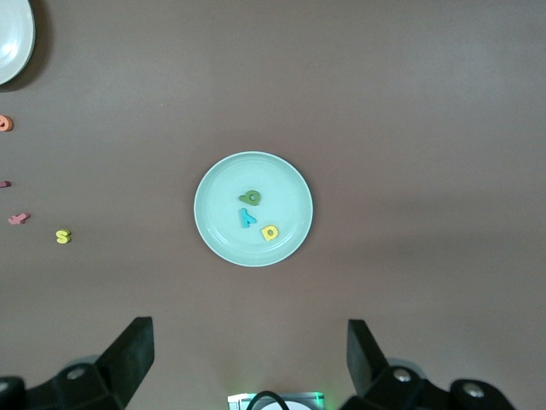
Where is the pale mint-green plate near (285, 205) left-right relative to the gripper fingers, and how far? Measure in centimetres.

Right 3 centimetres.

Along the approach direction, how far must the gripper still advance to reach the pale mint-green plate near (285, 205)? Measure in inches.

16 inches.

